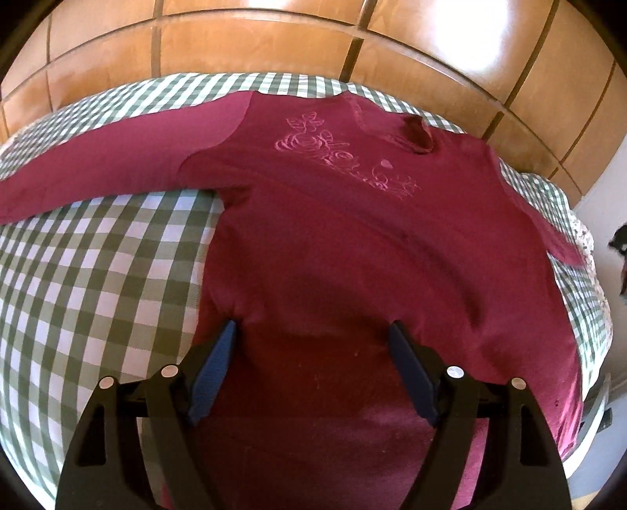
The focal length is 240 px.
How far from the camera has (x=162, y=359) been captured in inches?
3.78

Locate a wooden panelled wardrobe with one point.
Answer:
(314, 43)

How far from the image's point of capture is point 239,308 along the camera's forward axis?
11.2 centimetres

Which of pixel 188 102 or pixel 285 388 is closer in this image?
pixel 285 388

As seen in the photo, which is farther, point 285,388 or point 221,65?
point 221,65

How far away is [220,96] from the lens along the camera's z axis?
0.857 feet

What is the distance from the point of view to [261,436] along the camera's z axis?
0.271 ft

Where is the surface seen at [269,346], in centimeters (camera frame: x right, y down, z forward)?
(-1.9, 3.7, 10.5)

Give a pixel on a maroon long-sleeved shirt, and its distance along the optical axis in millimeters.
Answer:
[333,243], 129 millimeters

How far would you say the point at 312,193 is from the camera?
0.14 meters

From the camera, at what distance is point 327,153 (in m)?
0.17

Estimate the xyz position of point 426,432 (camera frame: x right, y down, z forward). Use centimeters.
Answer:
(5.7, 8.2, 8.9)

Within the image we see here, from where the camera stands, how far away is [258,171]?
5.80 inches

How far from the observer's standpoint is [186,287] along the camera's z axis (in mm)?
123

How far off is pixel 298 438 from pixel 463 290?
0.12m

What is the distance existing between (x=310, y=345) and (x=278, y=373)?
20 millimetres

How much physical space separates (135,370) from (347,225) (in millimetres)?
140

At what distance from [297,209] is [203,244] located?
0.06m

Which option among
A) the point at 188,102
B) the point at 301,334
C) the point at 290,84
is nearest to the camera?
the point at 301,334

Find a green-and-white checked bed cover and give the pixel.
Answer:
(98, 275)
